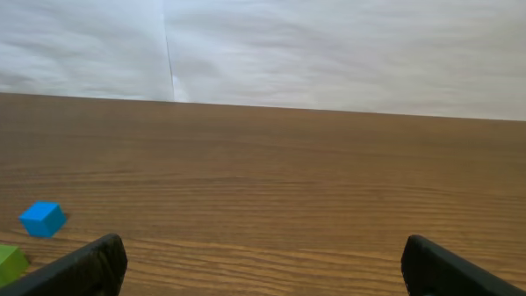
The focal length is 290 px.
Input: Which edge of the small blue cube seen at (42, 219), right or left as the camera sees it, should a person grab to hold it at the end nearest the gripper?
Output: right
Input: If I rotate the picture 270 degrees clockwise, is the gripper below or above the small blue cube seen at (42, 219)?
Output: above
